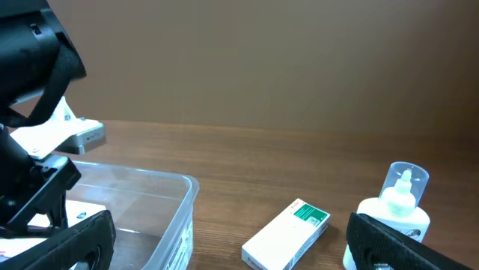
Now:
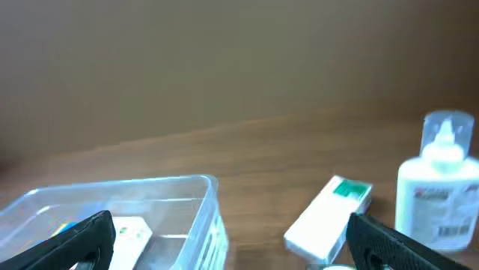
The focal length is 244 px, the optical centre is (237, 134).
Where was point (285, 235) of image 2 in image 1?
[243, 246]
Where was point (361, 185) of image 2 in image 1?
[320, 212]
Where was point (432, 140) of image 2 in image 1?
[393, 184]
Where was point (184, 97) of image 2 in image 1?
[170, 89]
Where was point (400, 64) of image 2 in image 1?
[377, 108]
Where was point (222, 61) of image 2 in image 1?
[216, 64]
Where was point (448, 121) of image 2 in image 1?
[409, 171]
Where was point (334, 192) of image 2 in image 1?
[295, 214]
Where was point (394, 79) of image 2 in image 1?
[369, 119]
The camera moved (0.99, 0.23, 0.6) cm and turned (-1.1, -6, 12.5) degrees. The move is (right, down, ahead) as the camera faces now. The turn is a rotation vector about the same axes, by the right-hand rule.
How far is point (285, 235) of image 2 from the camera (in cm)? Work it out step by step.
Same point in image 1: (243, 246)
Lens distortion: small
Corrected for the turn = (243, 246) rotated by (1.1, 6, -12.5) degrees = (292, 235)
Parallax in x = 292 − 285 = 7 px, too small to triangulate
Depth by eye ≈ 27.5 cm
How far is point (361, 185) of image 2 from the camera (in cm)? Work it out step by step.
Same point in image 1: (320, 212)
Lens distortion: small
Corrected for the turn = (320, 212) rotated by (1.1, 6, -12.5) degrees = (364, 187)
Parallax in x = 364 − 361 = 3 px, too small to triangulate
Depth by eye ≈ 30.8 cm
